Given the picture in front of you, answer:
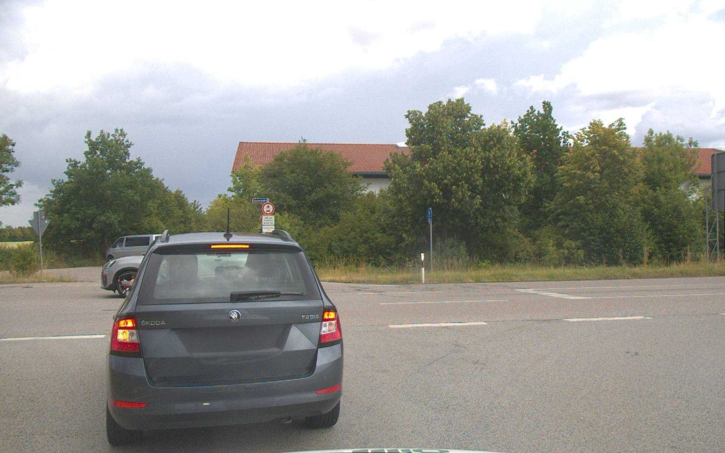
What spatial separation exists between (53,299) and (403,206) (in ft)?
54.6

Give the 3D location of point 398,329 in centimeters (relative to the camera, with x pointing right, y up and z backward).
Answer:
(47, -157, -938)

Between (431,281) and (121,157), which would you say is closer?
(431,281)

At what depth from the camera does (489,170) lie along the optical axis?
1177 inches

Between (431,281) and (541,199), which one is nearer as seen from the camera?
(431,281)

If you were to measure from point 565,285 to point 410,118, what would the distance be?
15.2 m

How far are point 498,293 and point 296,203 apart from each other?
21.0 metres

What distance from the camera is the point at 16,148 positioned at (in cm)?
2986

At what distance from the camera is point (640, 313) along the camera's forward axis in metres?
10.8

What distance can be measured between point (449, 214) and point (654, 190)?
15251 mm

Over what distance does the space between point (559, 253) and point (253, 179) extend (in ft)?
77.7

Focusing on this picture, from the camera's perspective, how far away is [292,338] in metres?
4.01

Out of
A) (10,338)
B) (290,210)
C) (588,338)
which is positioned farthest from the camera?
(290,210)

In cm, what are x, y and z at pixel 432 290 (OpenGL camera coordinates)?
(186, -188, -1775)

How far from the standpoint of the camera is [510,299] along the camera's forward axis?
14.0 meters

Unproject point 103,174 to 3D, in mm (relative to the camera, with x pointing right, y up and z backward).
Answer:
(-17999, 3157, -41382)

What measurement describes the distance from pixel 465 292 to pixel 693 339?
8692 mm

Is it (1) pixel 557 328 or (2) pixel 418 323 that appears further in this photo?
(2) pixel 418 323

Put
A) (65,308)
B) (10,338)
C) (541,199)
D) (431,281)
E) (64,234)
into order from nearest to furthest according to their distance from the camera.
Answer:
(10,338), (65,308), (431,281), (541,199), (64,234)

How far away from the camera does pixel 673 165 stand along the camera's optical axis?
36.6 m

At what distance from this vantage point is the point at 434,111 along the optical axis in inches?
1187

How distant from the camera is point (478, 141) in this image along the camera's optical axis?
30284 mm

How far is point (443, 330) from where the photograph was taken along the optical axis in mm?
9230
